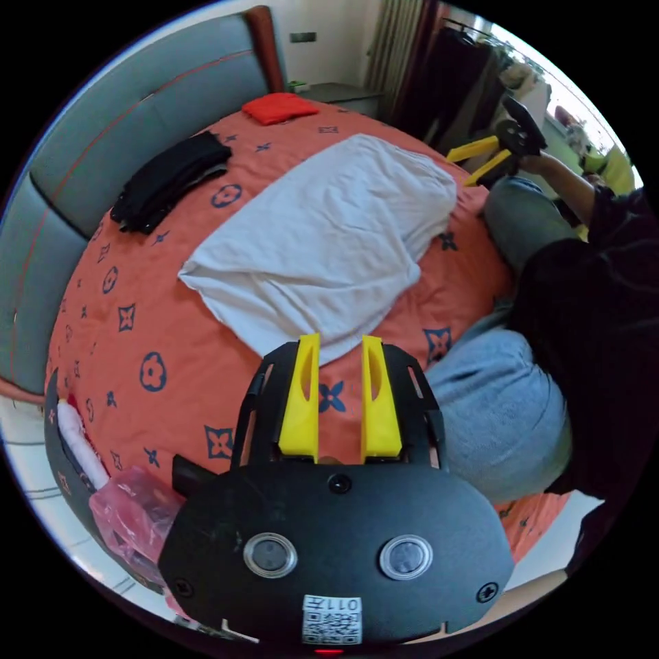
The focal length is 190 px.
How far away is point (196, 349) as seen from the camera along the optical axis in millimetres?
276

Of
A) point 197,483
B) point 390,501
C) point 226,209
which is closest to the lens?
point 390,501

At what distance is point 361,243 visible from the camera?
305mm

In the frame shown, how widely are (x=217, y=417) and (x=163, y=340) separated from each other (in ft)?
0.570

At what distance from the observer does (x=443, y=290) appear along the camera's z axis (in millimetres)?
307

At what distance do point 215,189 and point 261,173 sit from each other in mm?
118

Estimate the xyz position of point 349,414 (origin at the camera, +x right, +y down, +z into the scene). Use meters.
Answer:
(0.024, 0.114, 0.264)

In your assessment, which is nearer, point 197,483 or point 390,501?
point 390,501

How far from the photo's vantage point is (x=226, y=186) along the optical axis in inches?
13.15

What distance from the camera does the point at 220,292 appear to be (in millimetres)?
274

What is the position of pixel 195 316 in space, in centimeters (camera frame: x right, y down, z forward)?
(-23.4, -3.3, 28.2)

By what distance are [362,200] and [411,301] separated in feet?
0.716

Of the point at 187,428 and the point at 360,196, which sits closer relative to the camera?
the point at 187,428

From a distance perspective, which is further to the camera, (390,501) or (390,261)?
(390,261)

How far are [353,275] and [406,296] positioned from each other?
9.4cm

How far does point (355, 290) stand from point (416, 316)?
11.1 centimetres

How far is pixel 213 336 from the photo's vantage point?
0.281 meters

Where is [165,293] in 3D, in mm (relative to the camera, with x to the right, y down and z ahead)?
(-323, -81, 287)

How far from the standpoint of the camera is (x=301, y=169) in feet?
1.093

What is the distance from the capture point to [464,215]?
33.3cm

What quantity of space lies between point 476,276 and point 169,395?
62.6cm

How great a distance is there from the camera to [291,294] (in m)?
0.285

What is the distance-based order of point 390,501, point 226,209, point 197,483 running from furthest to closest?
point 226,209, point 197,483, point 390,501
